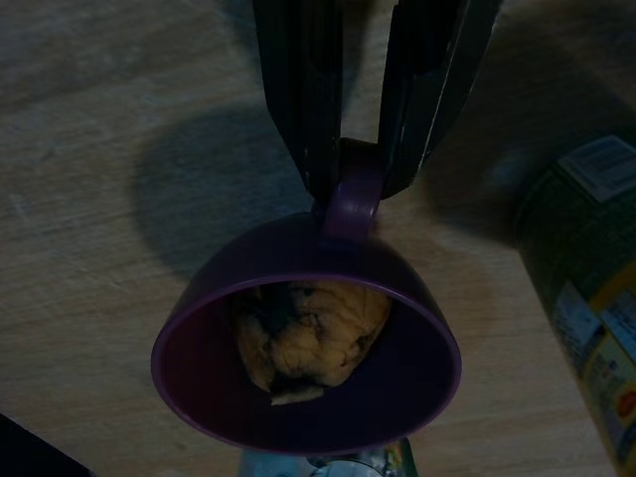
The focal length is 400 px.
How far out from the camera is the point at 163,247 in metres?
0.18

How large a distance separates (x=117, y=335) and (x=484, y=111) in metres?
0.22

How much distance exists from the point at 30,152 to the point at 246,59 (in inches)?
3.74

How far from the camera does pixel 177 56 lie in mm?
133

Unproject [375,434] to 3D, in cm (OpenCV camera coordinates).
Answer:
(2.2, 7.5, 15.6)

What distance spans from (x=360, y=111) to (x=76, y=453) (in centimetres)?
33.5

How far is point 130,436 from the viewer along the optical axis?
29.0 centimetres

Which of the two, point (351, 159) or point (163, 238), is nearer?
point (351, 159)

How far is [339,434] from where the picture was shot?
0.16 meters

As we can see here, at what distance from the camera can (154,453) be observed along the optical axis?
0.31 meters

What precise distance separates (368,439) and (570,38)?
16.2 cm

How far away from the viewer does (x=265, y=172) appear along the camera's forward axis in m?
0.16

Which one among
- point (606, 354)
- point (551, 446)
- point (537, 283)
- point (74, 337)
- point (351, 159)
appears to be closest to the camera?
point (351, 159)

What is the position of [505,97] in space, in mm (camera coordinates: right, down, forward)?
(67, -54, 141)

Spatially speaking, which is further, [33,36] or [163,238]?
[163,238]

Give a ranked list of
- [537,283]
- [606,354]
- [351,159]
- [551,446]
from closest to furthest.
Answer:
[351,159]
[606,354]
[537,283]
[551,446]

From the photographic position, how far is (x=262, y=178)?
16.3cm

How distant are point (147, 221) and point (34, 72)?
0.07 m

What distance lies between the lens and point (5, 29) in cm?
12.7

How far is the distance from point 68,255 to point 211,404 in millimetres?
103

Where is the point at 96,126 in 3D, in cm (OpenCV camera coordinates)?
(-8.4, -4.5, 14.7)

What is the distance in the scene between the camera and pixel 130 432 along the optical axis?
0.938 ft

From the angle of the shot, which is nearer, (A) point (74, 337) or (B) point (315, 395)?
(B) point (315, 395)
